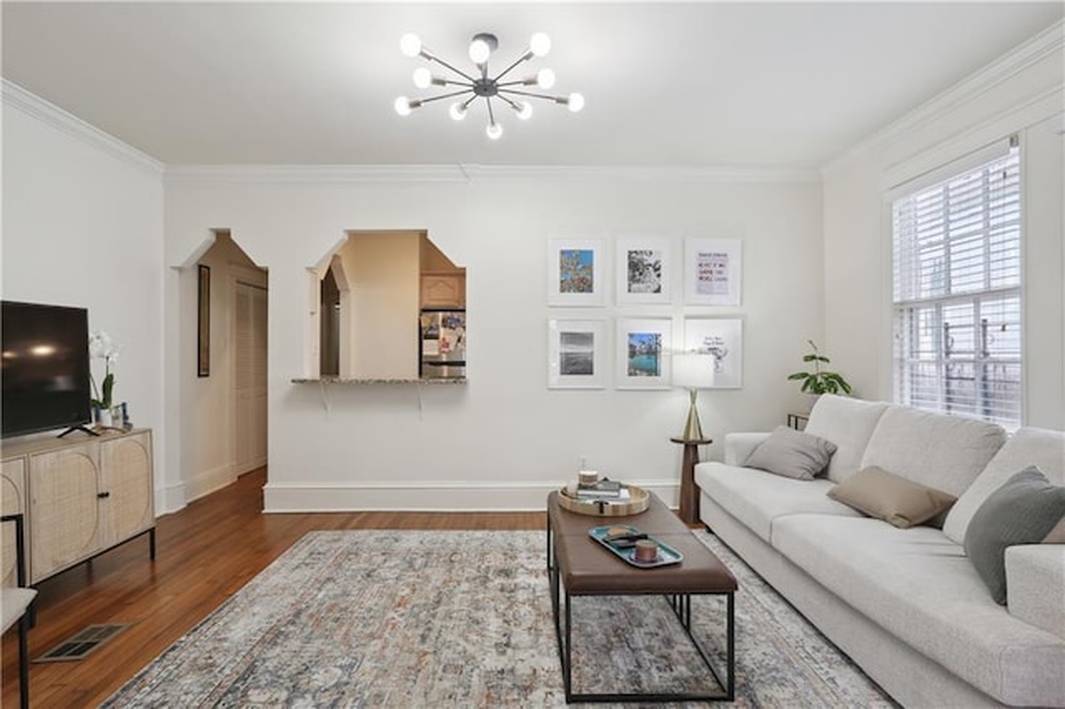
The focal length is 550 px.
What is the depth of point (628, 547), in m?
2.215
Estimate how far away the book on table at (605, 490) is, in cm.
286.1
